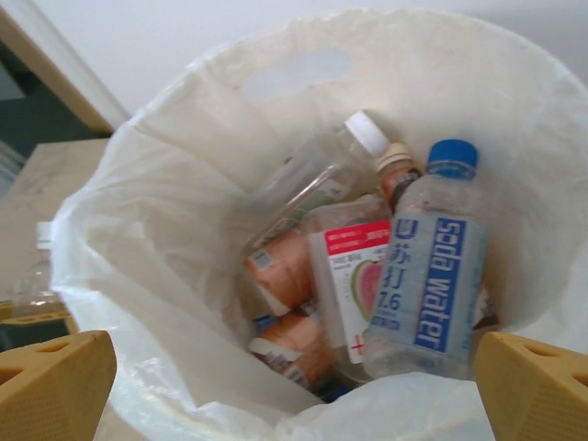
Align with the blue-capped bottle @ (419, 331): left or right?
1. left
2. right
2. right
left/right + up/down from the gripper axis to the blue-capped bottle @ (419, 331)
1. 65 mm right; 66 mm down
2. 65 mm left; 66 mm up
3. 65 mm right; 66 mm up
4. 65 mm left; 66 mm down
1. 65 mm right; 66 mm down
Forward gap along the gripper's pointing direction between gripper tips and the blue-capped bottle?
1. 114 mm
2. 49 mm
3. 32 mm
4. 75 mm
4. 75 mm
